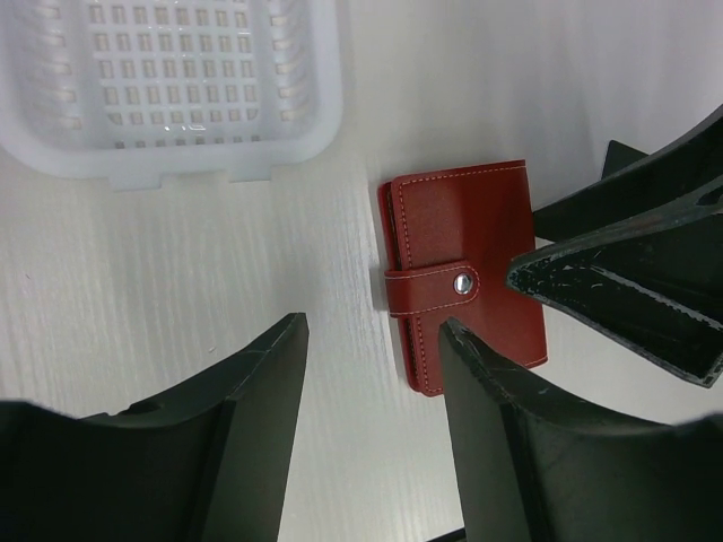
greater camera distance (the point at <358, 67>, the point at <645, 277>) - The point at <358, 67>.
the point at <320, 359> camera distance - 0.204 m.
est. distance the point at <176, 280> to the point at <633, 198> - 0.206 m.
